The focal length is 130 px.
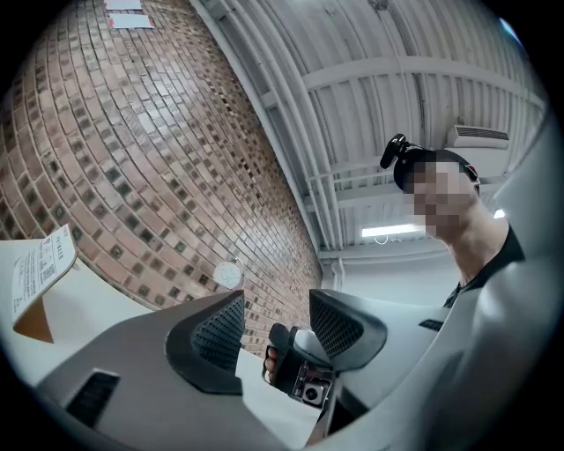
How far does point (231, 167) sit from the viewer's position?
829 mm

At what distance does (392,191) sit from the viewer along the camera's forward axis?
5.567 ft

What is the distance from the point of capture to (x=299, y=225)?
1.902 m

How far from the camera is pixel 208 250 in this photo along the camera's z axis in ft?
2.111

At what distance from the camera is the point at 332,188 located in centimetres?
173.0

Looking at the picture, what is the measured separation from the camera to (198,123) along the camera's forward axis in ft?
1.961

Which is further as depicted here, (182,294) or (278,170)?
(278,170)

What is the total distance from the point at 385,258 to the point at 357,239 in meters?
0.799

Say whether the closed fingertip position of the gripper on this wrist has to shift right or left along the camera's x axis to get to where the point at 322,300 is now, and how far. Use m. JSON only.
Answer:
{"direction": "right", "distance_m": 0.021}

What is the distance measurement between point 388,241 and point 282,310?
9.215ft

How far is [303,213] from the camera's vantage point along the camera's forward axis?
2072mm

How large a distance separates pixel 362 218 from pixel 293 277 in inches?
75.62

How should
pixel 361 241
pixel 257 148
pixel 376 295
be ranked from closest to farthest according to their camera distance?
pixel 257 148 → pixel 376 295 → pixel 361 241

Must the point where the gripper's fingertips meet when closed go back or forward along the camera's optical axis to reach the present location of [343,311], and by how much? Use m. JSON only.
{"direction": "back", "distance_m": 0.050}

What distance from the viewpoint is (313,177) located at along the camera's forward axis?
165.8cm

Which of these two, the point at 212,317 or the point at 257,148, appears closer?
the point at 212,317

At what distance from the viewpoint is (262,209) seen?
3.651 feet

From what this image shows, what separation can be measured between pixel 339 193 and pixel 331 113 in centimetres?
128.3

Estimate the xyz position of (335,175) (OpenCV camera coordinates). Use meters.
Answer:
(0.911, -0.773, 1.992)

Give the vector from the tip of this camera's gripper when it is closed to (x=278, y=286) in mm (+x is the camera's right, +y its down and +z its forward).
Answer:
(-10, 583, 1143)

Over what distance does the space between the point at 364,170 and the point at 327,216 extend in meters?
0.935

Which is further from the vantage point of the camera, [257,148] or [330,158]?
[330,158]

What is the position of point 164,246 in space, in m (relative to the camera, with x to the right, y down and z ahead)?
(-0.481, 0.097, 0.451)

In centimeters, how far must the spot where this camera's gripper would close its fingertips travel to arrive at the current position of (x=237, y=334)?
5.8

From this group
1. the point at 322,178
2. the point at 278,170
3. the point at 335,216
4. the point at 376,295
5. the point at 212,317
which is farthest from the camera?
the point at 376,295

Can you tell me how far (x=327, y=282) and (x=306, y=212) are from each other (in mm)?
2040

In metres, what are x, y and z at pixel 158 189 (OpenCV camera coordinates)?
(-0.511, -0.142, 0.438)
